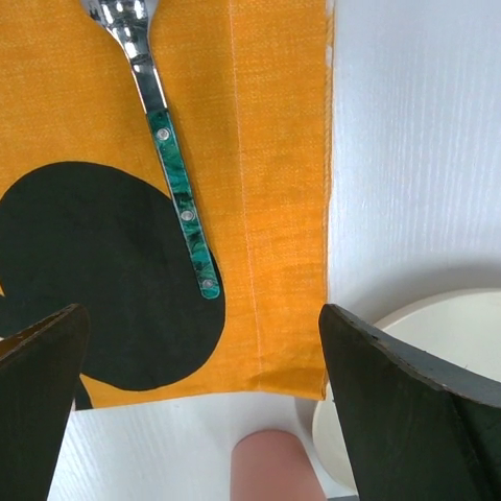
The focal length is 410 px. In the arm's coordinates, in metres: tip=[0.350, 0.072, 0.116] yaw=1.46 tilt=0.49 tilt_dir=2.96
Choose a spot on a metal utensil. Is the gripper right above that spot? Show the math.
Metal utensil: at (125, 20)
Going straight down, the gripper lands at: (198, 227)
Error right in the image ≈ -0.034 m
Error up in the image ≈ 0.104 m
Image right, in the arm's axes = (cos(yaw), sin(yaw)) = (cos(1.46), sin(1.46)) = (0.111, 0.994)
Image up, in the arm's axes = (-sin(yaw), cos(yaw)) = (-0.994, 0.111)
Move = error right × image right + error up × image up = -0.034 × (0.111, 0.994) + 0.104 × (-0.994, 0.111) = (-0.107, -0.022) m
Target = tip + move = (0.350, 0.072) + (-0.107, -0.022) = (0.243, 0.050) m
Distance to move = √((-0.107)² + (-0.022)²) = 0.109 m
Lined up (within 0.02 m)? 0.109 ≥ 0.02, so no
